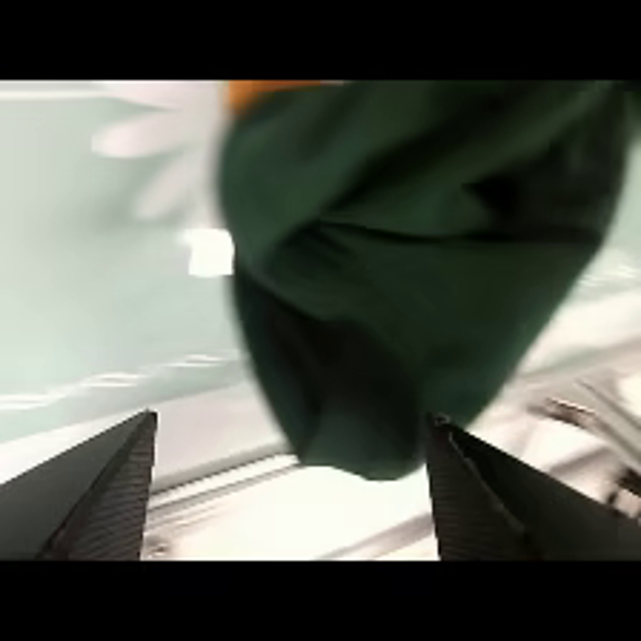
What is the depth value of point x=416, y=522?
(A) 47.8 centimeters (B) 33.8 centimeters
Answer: A
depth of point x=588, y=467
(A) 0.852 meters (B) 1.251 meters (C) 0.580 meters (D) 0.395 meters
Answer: C
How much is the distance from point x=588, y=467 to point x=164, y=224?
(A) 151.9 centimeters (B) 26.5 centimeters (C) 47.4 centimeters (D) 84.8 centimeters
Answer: C
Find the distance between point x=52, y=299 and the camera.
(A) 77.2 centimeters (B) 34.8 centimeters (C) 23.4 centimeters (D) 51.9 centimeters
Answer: C
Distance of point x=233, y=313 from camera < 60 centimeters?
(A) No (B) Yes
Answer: B
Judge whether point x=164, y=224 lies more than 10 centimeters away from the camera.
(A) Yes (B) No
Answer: A
